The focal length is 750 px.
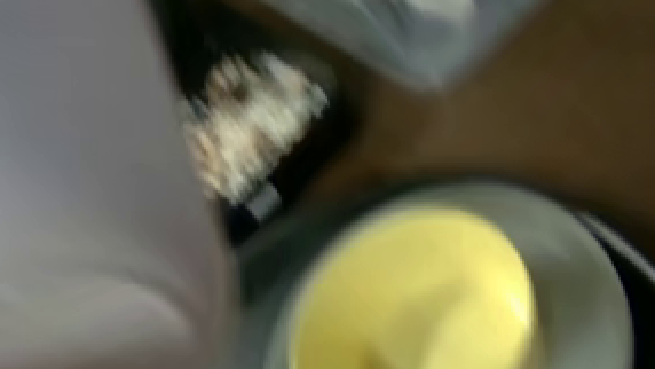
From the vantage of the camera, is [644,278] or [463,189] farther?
[463,189]

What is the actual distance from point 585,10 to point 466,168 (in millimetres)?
117

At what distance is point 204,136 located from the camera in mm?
604

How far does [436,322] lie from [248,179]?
0.684 ft

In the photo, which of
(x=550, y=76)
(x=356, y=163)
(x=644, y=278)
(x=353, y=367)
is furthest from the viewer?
(x=356, y=163)

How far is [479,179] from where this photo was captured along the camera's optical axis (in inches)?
17.55

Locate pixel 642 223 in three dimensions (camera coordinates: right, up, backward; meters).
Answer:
(0.146, -0.020, -0.380)

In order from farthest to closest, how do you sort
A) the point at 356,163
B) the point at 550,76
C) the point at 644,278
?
1. the point at 356,163
2. the point at 550,76
3. the point at 644,278

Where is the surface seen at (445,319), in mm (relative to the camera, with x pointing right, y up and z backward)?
(59, -70, -394)

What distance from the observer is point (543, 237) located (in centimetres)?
38.5

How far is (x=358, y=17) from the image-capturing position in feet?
1.66

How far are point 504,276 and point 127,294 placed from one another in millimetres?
309

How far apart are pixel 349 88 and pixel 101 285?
49.1 centimetres

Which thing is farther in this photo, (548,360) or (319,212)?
(319,212)

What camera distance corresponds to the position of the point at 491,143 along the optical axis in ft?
1.50

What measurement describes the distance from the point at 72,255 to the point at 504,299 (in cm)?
33.0

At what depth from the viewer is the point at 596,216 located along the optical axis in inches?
15.45

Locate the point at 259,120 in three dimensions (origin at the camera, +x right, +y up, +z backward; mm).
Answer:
(-53, 48, -575)

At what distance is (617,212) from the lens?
391 millimetres

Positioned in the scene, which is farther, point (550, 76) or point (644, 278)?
point (550, 76)

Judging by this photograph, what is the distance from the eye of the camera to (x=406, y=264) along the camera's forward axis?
0.40m

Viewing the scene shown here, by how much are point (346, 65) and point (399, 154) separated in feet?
0.36

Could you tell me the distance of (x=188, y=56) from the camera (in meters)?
0.70
